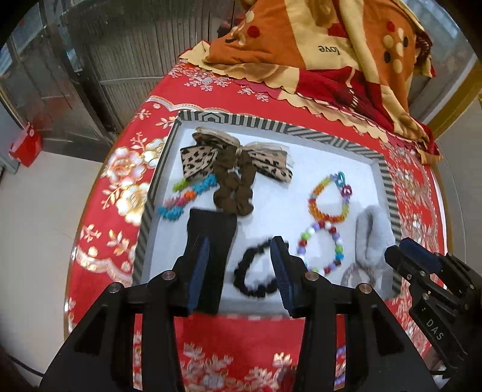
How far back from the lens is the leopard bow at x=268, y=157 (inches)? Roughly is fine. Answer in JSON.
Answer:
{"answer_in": 8}
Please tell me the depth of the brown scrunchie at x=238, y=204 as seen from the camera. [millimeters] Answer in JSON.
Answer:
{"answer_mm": 185}
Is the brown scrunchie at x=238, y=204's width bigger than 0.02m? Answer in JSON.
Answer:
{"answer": true}
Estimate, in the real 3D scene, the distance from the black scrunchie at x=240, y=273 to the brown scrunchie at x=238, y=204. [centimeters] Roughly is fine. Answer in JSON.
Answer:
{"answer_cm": 7}
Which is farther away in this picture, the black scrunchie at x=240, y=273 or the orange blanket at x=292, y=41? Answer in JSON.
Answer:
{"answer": "orange blanket"}
